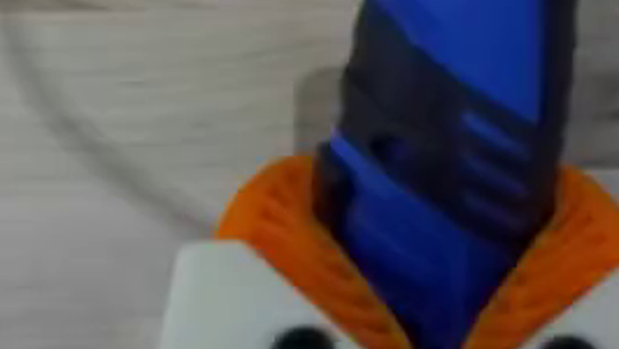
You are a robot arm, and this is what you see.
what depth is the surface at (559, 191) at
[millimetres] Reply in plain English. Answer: The depth of the surface at (559, 191) is 174 mm.
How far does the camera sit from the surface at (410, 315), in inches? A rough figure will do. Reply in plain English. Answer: The surface at (410, 315) appears at a camera distance of 7 in.
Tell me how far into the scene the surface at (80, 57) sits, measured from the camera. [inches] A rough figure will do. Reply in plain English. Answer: The distance between the lens and the surface at (80, 57) is 8 in.
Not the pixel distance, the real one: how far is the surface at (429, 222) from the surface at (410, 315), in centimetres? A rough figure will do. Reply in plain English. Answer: From the surface at (429, 222) to the surface at (410, 315) it is 2 cm.
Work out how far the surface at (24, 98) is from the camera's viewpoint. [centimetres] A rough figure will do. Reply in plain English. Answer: The distance from the camera to the surface at (24, 98) is 22 cm.
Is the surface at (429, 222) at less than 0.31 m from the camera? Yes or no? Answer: yes
